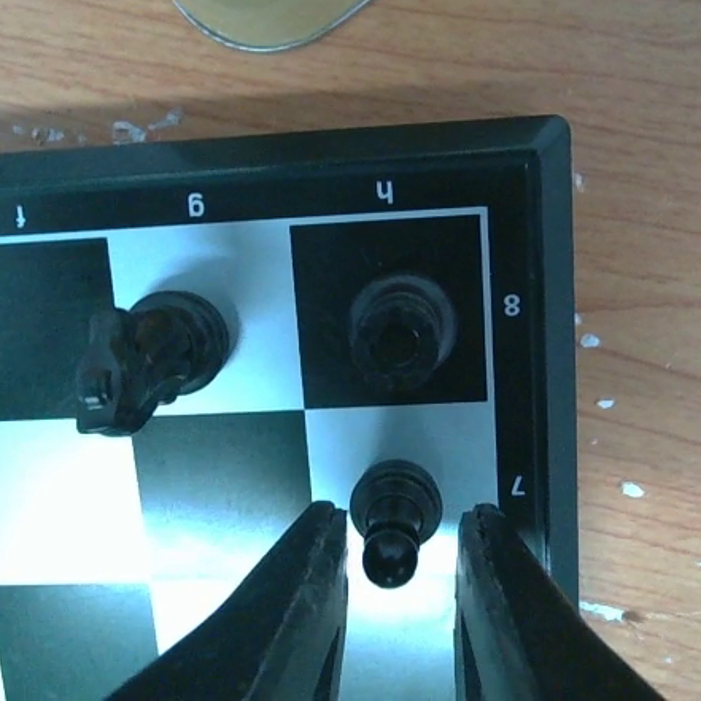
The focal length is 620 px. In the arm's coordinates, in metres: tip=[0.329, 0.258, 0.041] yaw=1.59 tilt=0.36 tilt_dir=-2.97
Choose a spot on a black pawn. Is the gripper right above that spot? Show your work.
Black pawn: at (395, 498)
Where the gripper would land: (409, 528)
Offset right in the picture ≈ -0.002 m
Offset up in the picture ≈ 0.003 m
Picture right, in the arm's axes = (cos(yaw), sin(yaw)) = (cos(1.59), sin(1.59)) = (-0.019, 1.000)
Picture up, in the arm's axes = (-sin(yaw), cos(yaw)) = (-1.000, -0.019)
Move = offset right · picture right + offset up · picture up = -0.002 · (-0.019, 1.000) + 0.003 · (-1.000, -0.019) = (-0.003, -0.002) m
Target = tip + move = (0.329, 0.258) + (-0.003, -0.002) = (0.326, 0.256) m
Distance to move = √((-0.003)² + (-0.002)²) = 0.004 m
Lined up (within 0.02 m)? 0.004 < 0.02, so yes
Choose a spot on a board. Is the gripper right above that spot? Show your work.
Board: at (59, 553)
Where the gripper would land: (409, 528)
Offset right in the picture ≈ -0.065 m
Offset up in the picture ≈ -0.013 m
Picture right, in the arm's axes = (cos(yaw), sin(yaw)) = (cos(1.59), sin(1.59)) = (-0.019, 1.000)
Picture up, in the arm's axes = (-sin(yaw), cos(yaw)) = (-1.000, -0.019)
Move = offset right · picture right + offset up · picture up = -0.065 · (-0.019, 1.000) + (-0.013) · (-1.000, -0.019) = (0.014, -0.065) m
Target = tip + move = (0.329, 0.258) + (0.014, -0.065) = (0.343, 0.193) m
Distance to move = √(0.014² + (-0.065)²) = 0.066 m
Lined up (within 0.02 m)? 0.066 ≥ 0.02, so no
